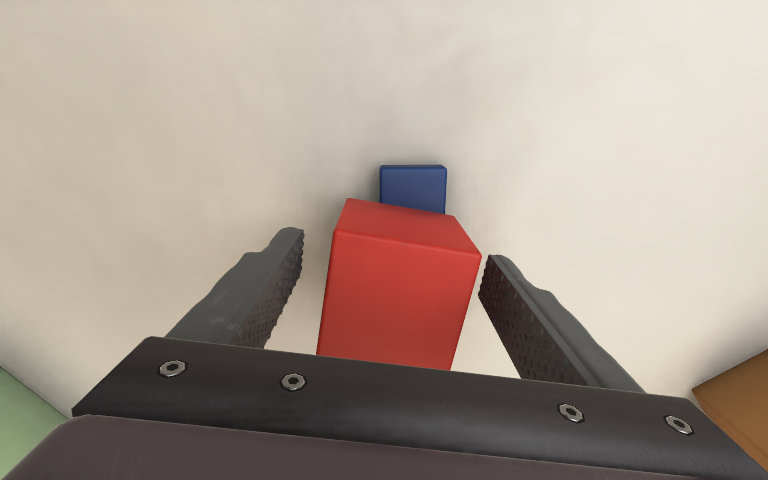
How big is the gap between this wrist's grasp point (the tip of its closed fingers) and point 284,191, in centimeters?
7.8

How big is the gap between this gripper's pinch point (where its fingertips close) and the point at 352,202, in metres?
0.037

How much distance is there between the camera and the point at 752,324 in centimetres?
24.4

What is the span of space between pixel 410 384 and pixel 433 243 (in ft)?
0.277

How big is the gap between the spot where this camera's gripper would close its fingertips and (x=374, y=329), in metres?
0.039

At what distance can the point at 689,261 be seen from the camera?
0.229 metres

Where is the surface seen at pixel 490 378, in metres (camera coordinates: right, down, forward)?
(0.021, 0.028, 0.074)

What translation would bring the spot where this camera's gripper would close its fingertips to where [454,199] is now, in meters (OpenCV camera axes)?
(0.036, -0.035, 0.030)

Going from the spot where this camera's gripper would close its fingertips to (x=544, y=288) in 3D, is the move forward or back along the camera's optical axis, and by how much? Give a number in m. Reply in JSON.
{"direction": "forward", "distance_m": 0.049}

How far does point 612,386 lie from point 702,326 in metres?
0.213

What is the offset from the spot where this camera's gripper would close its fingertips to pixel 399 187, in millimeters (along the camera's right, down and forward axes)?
(3, -40, 13)

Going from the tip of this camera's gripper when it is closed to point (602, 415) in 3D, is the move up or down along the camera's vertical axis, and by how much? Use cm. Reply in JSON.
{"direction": "down", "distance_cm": 2.0}

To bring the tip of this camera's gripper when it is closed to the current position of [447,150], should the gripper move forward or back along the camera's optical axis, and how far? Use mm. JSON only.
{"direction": "forward", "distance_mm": 21}

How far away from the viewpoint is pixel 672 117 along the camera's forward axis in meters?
0.202

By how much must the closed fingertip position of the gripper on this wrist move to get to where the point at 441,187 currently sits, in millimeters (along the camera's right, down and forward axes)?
(26, -40, 14)

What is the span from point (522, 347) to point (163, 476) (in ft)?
0.383

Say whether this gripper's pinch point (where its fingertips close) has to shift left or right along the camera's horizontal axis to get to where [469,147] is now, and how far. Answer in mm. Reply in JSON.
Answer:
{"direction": "right", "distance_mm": 42}

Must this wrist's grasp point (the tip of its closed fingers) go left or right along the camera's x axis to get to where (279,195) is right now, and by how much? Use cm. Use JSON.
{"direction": "left", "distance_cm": 6.5}

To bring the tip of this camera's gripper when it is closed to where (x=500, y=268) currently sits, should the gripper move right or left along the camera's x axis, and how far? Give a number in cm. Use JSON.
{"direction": "right", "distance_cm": 4.7}

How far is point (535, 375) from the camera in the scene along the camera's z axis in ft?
0.401
